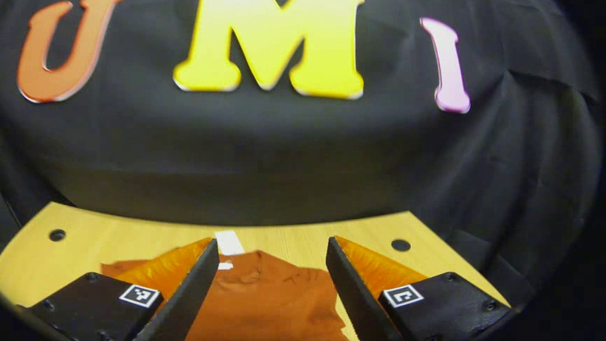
From where the picture was taken, pixel (215, 87) is about 0.359m away.
The camera depth at pixel (231, 120) is 0.391m.
The depth of pixel (193, 282) is 0.090m.
From the viewpoint of this photo, pixel (369, 58) is 0.416m away.
Pixel (328, 213) has a depth from the camera of 0.573m.
In camera coordinates, pixel (160, 215) has a depth of 0.461m.
